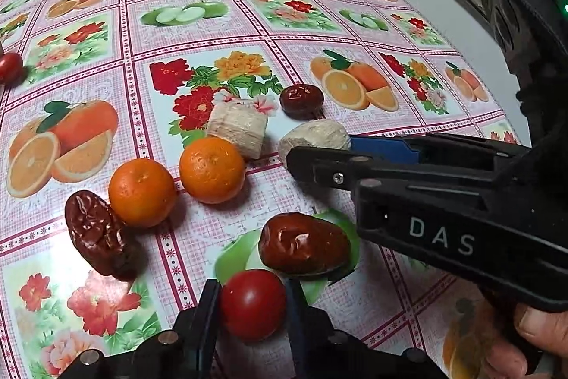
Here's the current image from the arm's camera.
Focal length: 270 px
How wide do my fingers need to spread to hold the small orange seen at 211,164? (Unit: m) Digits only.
0.032
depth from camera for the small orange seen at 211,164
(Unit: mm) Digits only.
124
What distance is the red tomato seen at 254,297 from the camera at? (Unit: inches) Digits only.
4.2
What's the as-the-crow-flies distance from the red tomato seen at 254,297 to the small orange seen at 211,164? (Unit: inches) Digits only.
2.5
